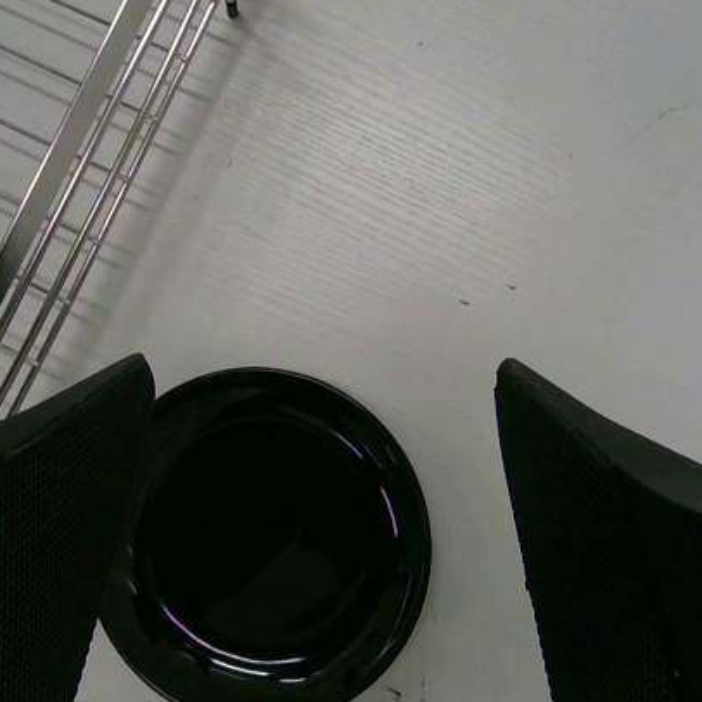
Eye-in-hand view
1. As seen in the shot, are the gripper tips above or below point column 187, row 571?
above
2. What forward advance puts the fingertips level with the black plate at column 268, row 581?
about 0.8 cm
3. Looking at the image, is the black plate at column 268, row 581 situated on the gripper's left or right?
left
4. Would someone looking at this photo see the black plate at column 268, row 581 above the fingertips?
no
